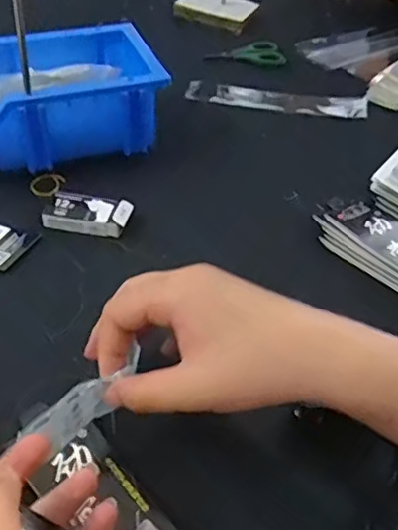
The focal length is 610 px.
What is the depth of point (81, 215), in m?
0.492
